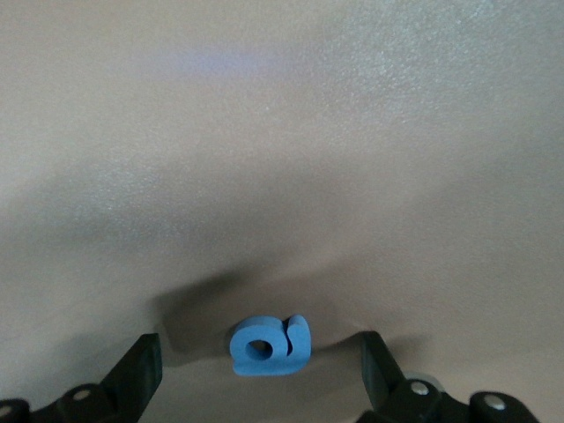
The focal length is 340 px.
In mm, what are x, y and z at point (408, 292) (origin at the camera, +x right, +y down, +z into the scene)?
(51, 32, 138)

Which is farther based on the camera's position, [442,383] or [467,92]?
[442,383]

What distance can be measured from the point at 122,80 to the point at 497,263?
0.525 ft

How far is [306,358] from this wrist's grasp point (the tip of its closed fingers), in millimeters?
31

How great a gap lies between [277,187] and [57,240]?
94mm

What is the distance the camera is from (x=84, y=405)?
98mm

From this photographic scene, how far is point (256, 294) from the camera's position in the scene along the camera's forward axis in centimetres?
14.2

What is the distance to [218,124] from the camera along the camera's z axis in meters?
0.127

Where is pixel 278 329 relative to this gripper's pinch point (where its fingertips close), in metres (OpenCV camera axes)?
(0.009, -0.013, -0.026)

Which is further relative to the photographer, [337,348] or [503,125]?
[337,348]

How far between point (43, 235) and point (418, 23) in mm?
166

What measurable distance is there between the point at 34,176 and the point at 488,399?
0.176 metres

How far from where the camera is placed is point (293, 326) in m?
0.136

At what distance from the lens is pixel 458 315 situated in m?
0.139

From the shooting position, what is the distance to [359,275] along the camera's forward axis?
0.452 feet

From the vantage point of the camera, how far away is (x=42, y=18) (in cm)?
12.2

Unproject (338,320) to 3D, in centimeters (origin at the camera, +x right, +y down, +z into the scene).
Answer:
(2.3, 4.5, 14.3)

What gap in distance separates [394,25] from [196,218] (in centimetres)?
10.1

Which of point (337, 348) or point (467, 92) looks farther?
point (337, 348)

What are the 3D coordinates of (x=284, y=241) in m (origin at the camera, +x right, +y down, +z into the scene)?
(0.000, 0.011, 0.136)

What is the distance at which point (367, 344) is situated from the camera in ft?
0.446

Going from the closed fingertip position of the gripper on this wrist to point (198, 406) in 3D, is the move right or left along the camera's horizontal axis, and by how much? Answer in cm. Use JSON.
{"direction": "left", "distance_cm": 2.8}

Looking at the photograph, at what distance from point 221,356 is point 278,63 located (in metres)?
0.122

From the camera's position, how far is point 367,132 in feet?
0.411

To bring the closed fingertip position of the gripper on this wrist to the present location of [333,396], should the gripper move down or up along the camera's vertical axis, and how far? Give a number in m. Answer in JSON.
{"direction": "down", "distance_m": 0.022}
